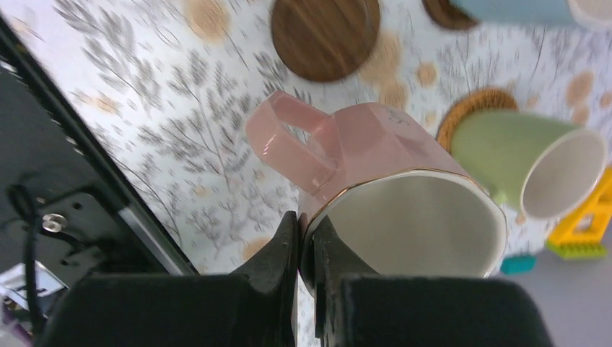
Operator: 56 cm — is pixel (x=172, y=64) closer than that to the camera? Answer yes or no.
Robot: yes
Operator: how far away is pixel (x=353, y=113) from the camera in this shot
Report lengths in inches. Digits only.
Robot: 5.9
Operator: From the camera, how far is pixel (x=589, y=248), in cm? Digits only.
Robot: 46.6
